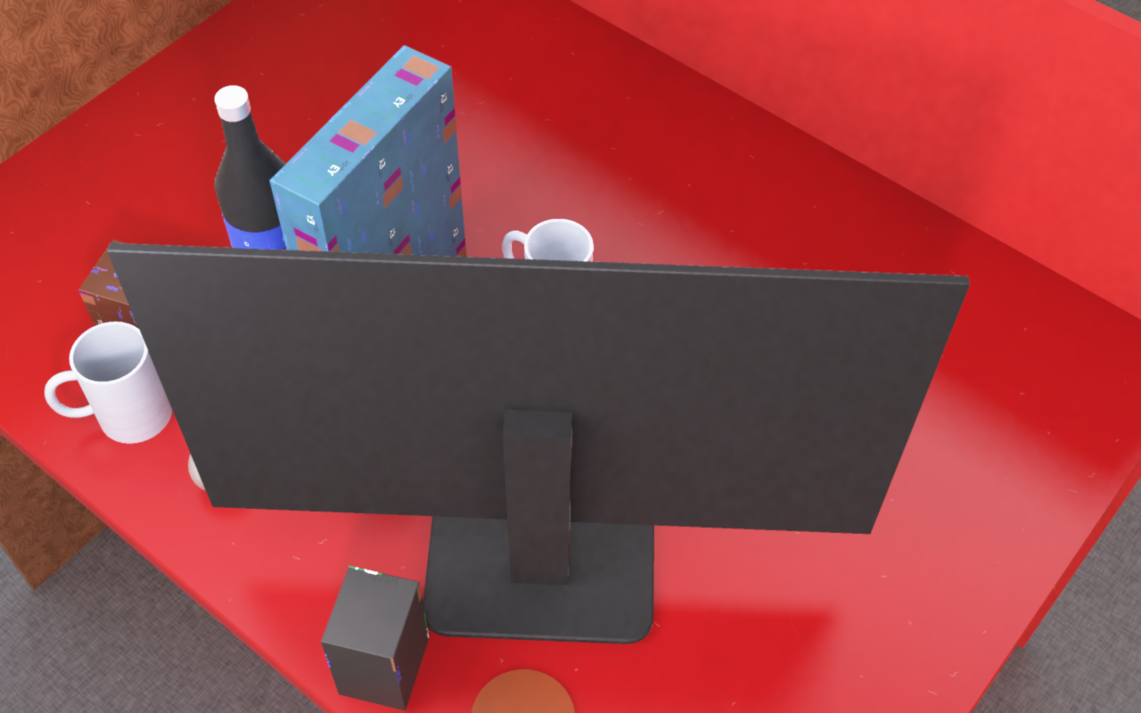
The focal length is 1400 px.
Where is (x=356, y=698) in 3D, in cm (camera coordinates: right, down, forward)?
(-19.7, 31.4, 129.0)

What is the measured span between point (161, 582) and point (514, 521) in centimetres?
113.9

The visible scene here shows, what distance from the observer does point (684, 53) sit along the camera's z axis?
1.758 m

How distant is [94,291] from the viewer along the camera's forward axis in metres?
1.466

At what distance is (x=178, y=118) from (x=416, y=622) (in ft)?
2.541

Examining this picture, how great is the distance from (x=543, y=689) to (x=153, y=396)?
491mm

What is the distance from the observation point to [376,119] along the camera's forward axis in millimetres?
1305

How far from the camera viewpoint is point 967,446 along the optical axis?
4.769 ft

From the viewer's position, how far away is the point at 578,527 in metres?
1.385

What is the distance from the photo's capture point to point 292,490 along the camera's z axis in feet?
4.172

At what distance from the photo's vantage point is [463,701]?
1.292 m

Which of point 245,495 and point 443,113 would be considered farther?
point 443,113

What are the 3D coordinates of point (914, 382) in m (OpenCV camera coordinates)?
(0.266, 0.020, 1.089)

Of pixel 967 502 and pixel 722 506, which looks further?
pixel 967 502

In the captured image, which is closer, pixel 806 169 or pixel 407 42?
pixel 806 169

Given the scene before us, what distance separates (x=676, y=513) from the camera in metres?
1.278

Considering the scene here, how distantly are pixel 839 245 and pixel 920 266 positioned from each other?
0.094 m
